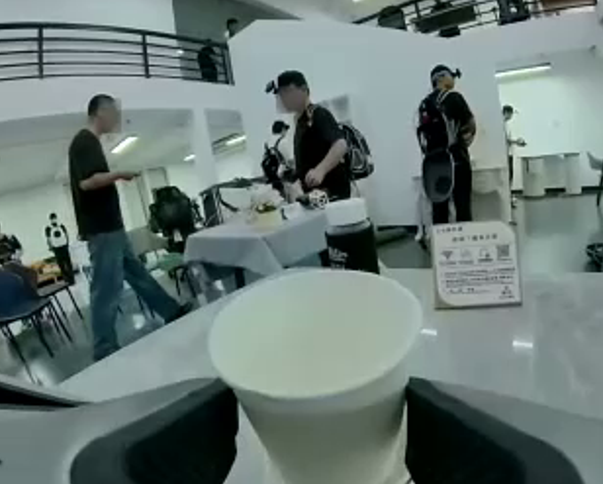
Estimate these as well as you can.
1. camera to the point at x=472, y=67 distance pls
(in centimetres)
267 cm, roughly.
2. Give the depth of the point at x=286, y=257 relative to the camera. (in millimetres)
Looks like 1232 mm.
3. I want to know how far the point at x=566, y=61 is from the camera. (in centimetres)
About 315 cm.
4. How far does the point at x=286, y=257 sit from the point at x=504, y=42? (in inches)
Straight line: 183 in.
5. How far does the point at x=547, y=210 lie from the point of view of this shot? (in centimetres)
I'd estimate 322 cm.
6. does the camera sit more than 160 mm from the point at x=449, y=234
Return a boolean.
true
